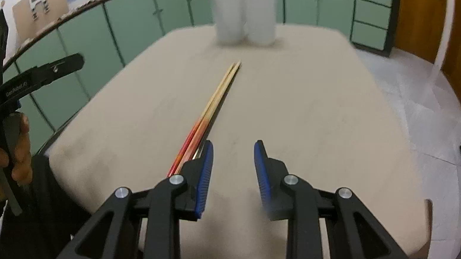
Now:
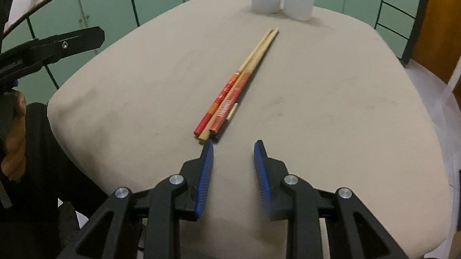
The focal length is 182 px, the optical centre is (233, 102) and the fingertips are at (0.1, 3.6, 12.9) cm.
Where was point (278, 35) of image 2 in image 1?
[240, 69]
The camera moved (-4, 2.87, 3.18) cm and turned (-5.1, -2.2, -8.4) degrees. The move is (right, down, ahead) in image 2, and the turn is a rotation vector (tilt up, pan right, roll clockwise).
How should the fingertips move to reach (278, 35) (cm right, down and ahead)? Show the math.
Match in image 1: (240, 69)
Lens distortion: too large to triangulate
Depth ~ 28.3 cm
Right of the camera ~ 7.5 cm
Down from the camera ~ -11.1 cm
From the fingertips = (right, down, depth) - fingertips = (7.5, -11.1, 28.3) - (0.1, 3.6, 12.9) = (7.4, -14.7, 15.4) cm
Would the fingertips close on that exact spot? no
